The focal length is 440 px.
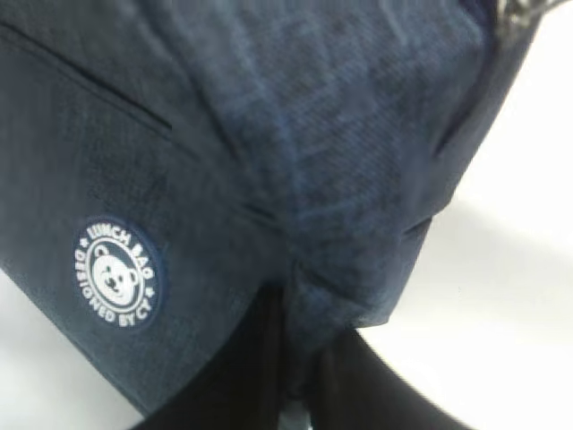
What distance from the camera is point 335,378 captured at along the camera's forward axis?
0.076m

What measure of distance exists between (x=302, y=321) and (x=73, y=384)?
142 mm

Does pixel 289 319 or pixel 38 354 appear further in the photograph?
pixel 38 354

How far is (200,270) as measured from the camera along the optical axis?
4.56 inches

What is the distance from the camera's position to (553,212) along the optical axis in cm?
30.1

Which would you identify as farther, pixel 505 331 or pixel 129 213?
pixel 505 331

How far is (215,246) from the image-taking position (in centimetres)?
11.2

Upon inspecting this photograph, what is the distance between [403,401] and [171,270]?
72mm

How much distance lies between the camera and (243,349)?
0.086 meters

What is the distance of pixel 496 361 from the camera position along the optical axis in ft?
0.773

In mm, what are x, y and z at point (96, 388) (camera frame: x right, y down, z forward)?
(-82, 80, 191)

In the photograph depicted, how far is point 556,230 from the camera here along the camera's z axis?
29.3 cm

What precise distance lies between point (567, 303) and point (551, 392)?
2.28 inches

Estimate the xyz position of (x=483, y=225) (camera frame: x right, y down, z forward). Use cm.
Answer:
(12.6, 1.6, 28.3)

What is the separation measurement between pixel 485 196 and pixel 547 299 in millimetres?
73

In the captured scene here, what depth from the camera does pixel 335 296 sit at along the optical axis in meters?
0.097

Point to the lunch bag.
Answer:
(295,161)

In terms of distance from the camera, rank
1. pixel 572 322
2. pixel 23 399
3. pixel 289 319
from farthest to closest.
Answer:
pixel 572 322, pixel 23 399, pixel 289 319
